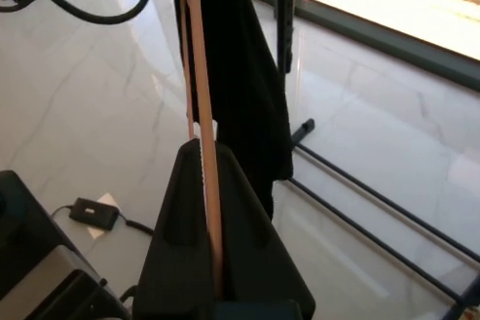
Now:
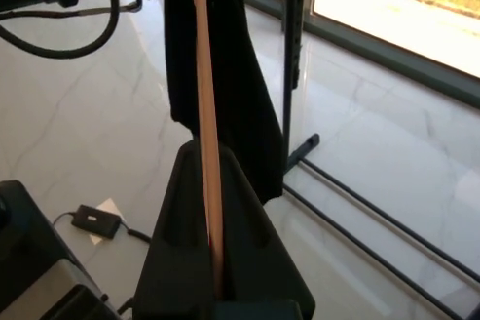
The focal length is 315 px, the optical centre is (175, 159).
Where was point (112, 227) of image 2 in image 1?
[110, 219]
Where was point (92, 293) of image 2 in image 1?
[91, 277]
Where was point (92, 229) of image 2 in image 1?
[91, 222]
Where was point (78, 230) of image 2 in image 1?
[76, 223]
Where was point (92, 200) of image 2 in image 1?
[90, 194]
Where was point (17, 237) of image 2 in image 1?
[13, 226]
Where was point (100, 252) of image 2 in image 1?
[99, 244]
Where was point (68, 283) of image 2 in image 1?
[66, 268]
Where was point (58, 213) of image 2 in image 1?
[56, 206]
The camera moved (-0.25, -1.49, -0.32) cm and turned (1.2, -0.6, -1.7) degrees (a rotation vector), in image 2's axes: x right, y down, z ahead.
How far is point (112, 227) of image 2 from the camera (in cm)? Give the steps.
Same point in image 1: (110, 219)
Lens distortion: small
With the camera's turn undone = (110, 219) rotated by (-1.2, 0.6, 1.7) degrees = (111, 224)
Disparity in y = 224 - 227 = -3 px, too small to triangulate
Estimated depth ~ 115.8 cm
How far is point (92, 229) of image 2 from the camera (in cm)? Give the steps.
Same point in image 1: (91, 222)
Lens distortion: small
With the camera's turn undone = (91, 222) rotated by (-1.2, 0.6, 1.7) degrees = (92, 226)
Disparity in y = 226 - 229 = -3 px, too small to triangulate
Estimated depth ~ 119.3 cm
